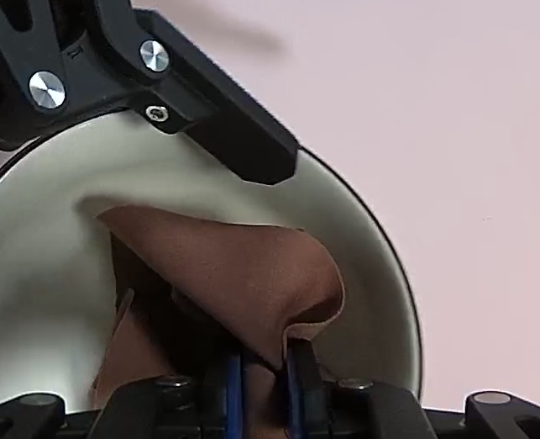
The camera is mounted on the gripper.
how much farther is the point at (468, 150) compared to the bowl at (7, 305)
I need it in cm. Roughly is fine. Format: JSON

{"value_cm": 14}

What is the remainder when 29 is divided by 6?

The remainder is 5.

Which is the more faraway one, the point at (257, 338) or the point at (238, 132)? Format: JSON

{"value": "point at (238, 132)"}

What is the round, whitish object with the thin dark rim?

It looks like a bowl or a plate.

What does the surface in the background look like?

It is a plain, pale pink surface.

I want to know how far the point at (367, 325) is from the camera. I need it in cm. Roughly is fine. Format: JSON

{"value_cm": 15}

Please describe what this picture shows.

A folded brown cloth sits in a round whitish dish with a dark rim, with black gripper parts at the bottom and another black mechanical arm or gripper at the upper left.

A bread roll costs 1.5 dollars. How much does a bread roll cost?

A bread roll costs 1.5 dollars.

